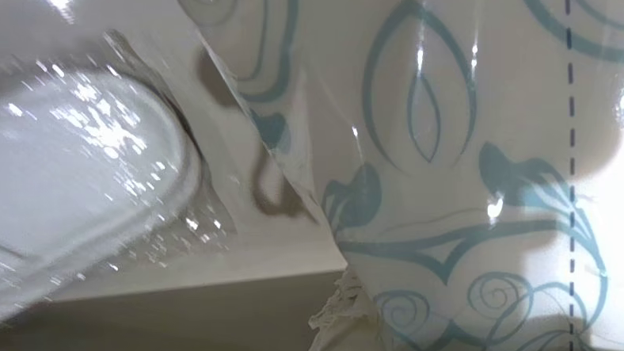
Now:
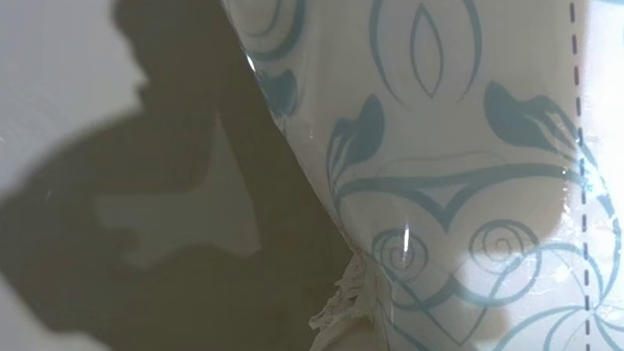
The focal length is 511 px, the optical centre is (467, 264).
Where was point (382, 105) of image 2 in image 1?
moved
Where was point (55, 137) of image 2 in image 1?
out of view
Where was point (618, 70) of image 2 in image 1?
moved
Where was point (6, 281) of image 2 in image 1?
out of view
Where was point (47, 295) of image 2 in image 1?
out of view
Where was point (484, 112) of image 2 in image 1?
moved
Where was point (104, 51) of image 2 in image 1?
out of view
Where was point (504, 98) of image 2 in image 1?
moved
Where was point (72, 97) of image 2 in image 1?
out of view
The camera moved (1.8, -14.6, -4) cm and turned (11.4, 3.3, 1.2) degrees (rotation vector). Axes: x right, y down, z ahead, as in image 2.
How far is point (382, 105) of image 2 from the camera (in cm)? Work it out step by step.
In image 1: it moved, so can't triangulate
Depth ≈ 6.7 cm
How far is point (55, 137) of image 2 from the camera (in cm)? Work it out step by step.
In image 1: out of view, so can't triangulate
Depth ≈ 9.9 cm
